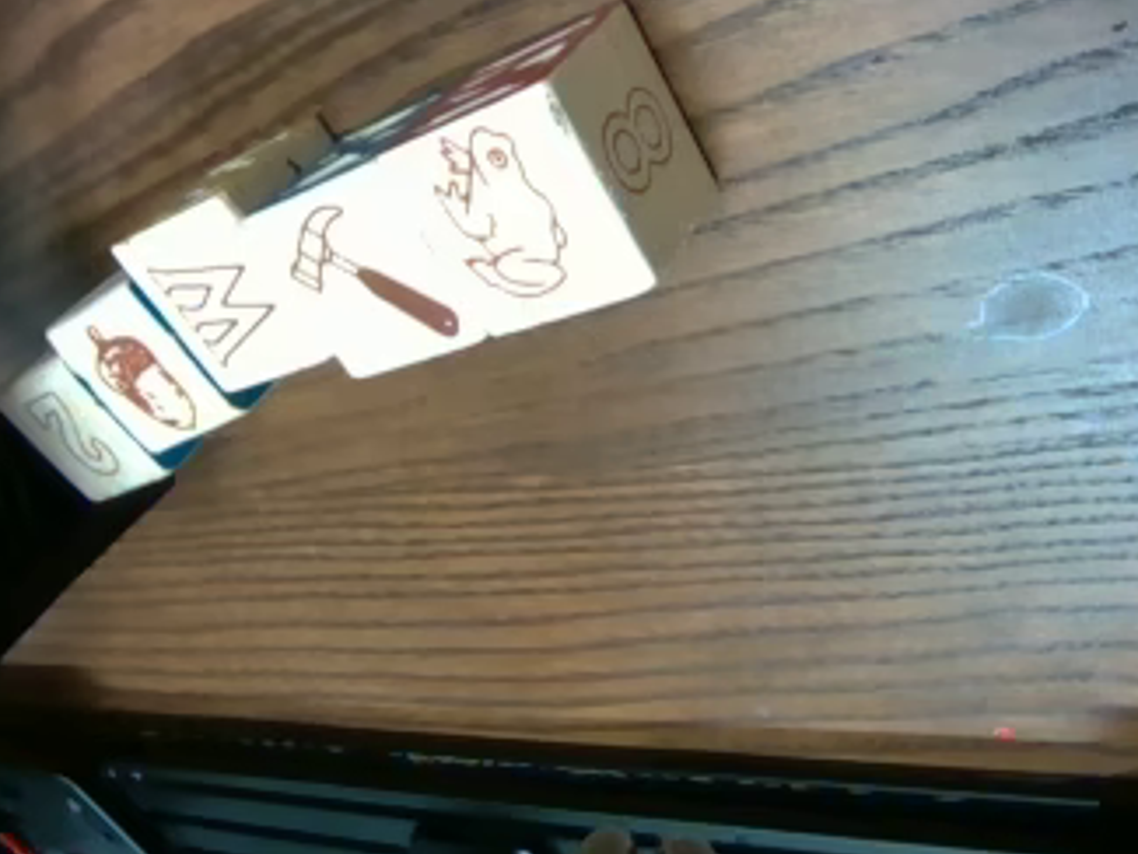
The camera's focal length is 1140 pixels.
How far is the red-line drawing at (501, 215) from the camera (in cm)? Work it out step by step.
Real size: about 2.3 cm
Opposite edges: (469, 138), (536, 296)
Size in pixels = sqrt((536 - 469)^2 + (296 - 138)^2) = 172 px
Depth = focal length * real size / size in pixels = 1140 * 2.3 / 172 = 15.2 cm
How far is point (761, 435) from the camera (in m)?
0.200
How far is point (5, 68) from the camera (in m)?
0.207
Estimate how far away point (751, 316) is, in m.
0.184
